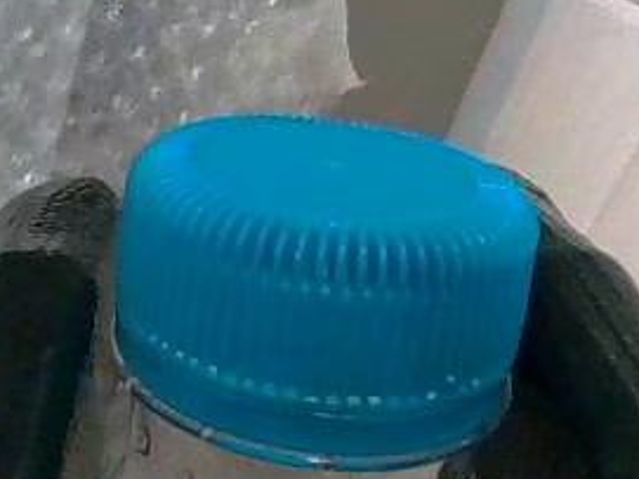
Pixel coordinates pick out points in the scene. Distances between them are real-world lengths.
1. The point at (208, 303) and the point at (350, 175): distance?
~1.5 centimeters
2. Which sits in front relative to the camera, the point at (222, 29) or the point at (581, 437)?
the point at (581, 437)
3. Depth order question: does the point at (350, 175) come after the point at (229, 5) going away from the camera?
nope
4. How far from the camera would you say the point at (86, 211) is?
~8.1 centimeters
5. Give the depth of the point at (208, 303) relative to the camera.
~6.3 centimeters
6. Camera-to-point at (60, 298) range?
~6.8 centimeters
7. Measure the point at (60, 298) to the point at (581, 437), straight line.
~3.6 centimeters
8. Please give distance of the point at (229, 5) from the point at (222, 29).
~0.7 centimeters
